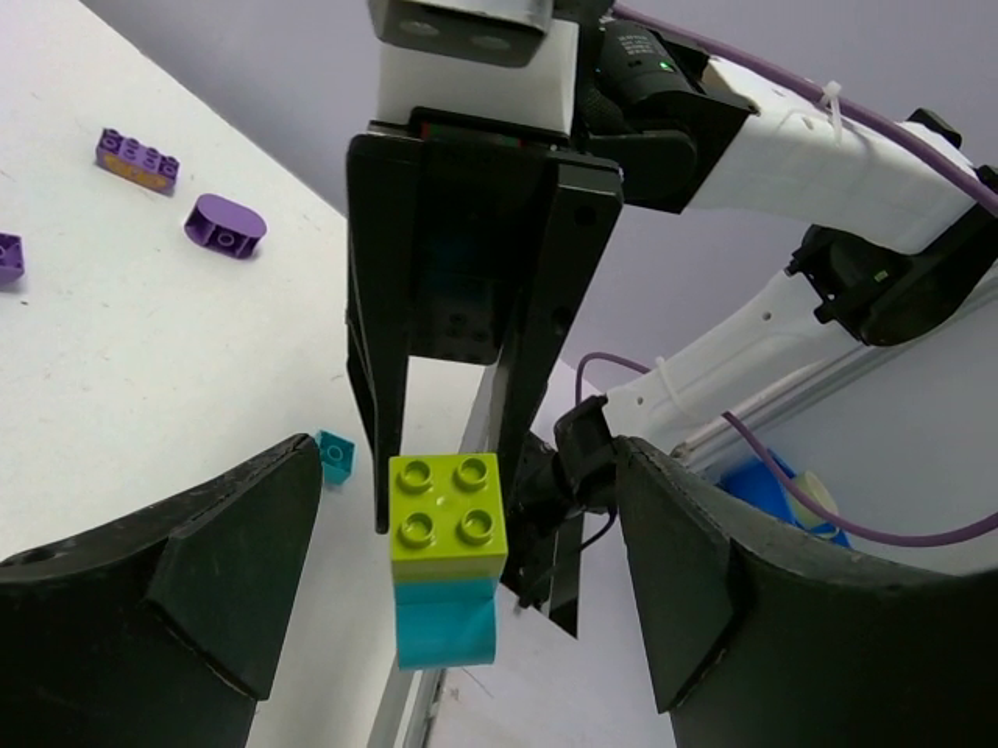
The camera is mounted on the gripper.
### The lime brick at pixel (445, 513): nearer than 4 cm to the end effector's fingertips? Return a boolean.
True

